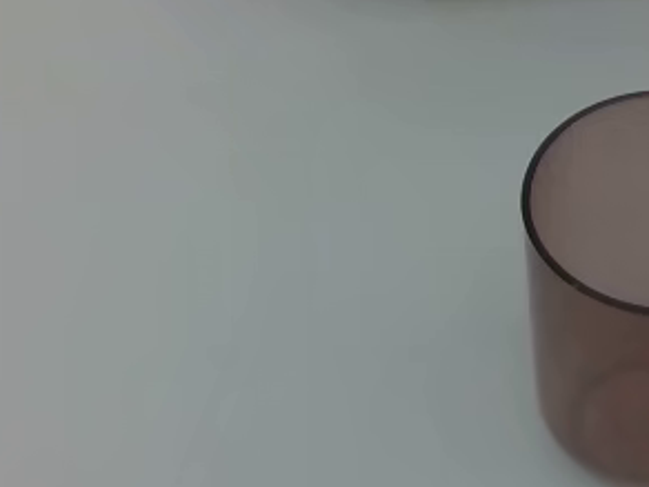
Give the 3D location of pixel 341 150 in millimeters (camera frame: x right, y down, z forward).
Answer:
(6, -33, 479)

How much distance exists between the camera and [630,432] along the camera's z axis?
355 mm

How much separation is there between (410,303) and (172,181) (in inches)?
3.94

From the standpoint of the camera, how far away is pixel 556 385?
0.36 m

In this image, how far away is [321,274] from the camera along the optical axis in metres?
0.45

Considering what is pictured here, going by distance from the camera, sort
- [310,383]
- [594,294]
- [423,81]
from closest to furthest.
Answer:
[594,294], [310,383], [423,81]

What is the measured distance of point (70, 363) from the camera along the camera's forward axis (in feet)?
1.44

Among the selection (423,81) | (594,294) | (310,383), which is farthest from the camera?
(423,81)

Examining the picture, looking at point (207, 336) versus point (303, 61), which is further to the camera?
point (303, 61)

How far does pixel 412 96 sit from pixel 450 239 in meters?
0.07

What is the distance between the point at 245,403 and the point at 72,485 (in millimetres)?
57

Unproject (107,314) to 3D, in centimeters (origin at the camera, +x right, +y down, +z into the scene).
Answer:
(-7.1, 2.3, 44.8)

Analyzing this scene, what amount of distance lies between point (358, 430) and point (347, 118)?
12.7 cm

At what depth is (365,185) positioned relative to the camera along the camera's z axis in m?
0.47

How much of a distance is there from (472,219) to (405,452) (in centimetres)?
9.1

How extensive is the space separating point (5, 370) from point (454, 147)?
168mm

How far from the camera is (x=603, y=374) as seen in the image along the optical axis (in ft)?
1.10

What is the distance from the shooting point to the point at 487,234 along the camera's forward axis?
44.9cm

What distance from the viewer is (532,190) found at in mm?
337

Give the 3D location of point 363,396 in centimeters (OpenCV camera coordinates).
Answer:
(1.2, 4.8, 41.7)

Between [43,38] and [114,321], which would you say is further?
[43,38]

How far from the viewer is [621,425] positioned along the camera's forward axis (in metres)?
0.35

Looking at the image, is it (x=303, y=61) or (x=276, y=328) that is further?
(x=303, y=61)
